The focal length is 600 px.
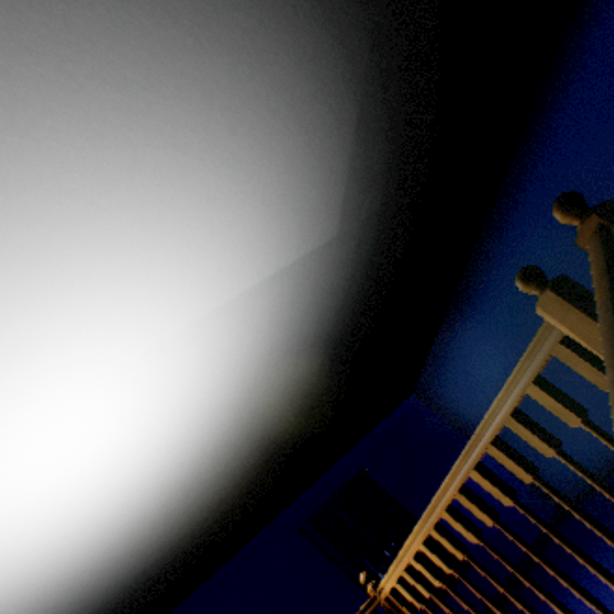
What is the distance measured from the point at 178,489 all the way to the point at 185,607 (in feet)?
10.2

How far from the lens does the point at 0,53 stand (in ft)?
7.81

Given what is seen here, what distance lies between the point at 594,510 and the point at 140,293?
19.1ft

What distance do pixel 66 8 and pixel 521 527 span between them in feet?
29.3

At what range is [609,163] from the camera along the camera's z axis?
6168 millimetres

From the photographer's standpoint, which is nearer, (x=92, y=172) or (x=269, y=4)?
(x=92, y=172)

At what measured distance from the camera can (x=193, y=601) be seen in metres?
7.70

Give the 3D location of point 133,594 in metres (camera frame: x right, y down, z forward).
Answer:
(-1.85, 3.11, 6.24)

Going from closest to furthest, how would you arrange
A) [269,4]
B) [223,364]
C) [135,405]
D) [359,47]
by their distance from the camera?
[269,4], [359,47], [135,405], [223,364]

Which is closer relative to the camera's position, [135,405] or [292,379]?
[135,405]

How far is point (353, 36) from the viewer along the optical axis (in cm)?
373

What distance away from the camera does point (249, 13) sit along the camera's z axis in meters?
3.08

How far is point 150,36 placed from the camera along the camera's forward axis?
2772 mm

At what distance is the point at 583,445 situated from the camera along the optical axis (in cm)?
806

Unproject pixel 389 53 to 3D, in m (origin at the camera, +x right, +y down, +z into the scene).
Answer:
(0.55, -1.59, 4.08)

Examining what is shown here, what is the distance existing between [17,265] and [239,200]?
4.46ft

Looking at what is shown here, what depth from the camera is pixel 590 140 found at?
622cm

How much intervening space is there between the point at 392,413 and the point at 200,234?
23.3ft

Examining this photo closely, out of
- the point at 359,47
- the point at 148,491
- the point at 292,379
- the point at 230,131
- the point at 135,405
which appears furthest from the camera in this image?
the point at 292,379

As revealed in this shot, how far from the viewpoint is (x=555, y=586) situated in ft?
17.4

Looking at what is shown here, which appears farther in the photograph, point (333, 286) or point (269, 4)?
point (333, 286)

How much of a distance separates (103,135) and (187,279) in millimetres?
1173

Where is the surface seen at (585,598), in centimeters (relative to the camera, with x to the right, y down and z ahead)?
(104, 109, 201)
